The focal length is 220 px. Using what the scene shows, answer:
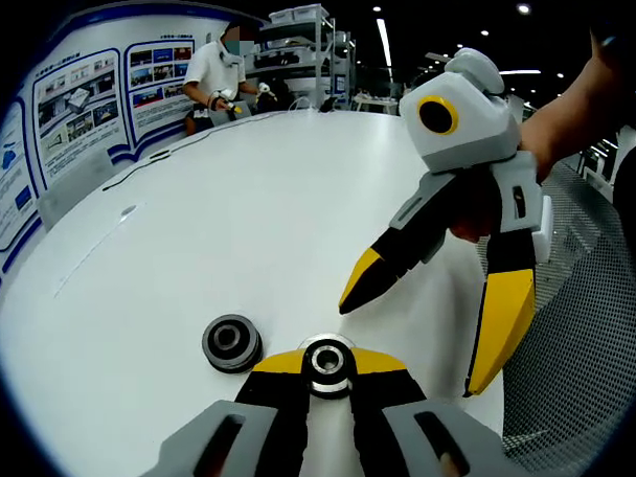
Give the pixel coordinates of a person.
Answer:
[222,68]

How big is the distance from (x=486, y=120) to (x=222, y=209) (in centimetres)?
32.0

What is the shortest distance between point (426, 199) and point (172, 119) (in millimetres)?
2707

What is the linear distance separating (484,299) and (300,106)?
189.4 cm

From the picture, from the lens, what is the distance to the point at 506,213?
79 millimetres

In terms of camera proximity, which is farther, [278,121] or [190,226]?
[278,121]

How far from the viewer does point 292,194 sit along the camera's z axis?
1.077 ft

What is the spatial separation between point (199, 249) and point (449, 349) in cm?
27.0

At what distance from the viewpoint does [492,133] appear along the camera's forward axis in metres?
0.087

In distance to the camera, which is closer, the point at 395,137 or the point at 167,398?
the point at 167,398

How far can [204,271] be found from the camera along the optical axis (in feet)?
0.674

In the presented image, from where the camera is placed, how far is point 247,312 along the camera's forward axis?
169 mm

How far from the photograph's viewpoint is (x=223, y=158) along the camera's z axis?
20.40 inches

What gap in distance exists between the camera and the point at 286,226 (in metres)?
0.263

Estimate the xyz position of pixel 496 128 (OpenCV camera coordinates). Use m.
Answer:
(0.099, -0.064, 0.083)

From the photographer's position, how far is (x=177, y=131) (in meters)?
1.937

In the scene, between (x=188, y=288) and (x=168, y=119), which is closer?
(x=188, y=288)

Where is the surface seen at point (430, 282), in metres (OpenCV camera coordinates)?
(0.106, 0.041, 0.187)
